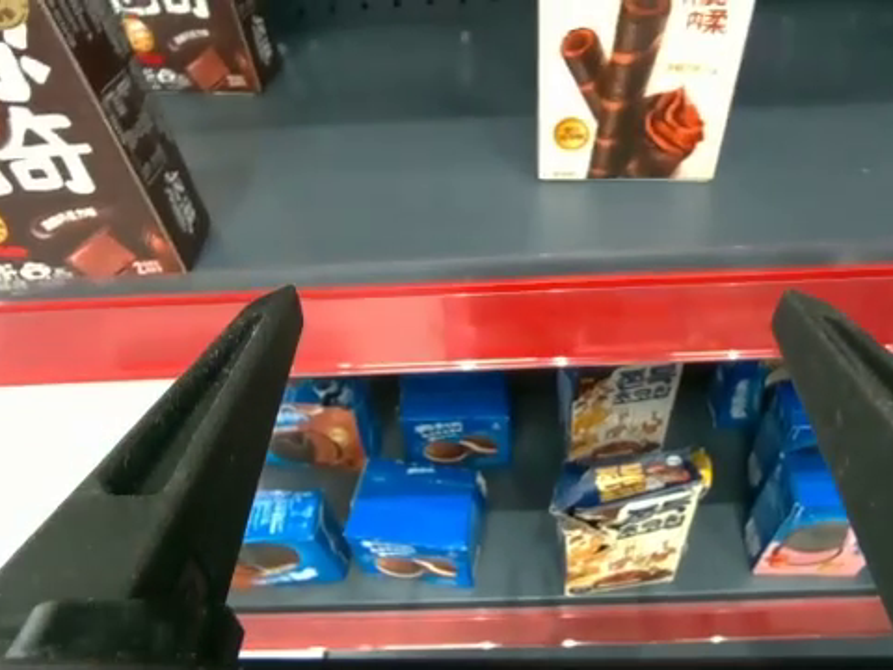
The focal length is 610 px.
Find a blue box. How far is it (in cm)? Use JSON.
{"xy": [412, 531], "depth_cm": 52.3}
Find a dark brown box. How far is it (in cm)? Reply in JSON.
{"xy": [201, 45], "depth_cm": 36.9}
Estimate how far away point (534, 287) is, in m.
0.254
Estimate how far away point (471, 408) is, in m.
0.612
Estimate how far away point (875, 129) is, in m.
0.321
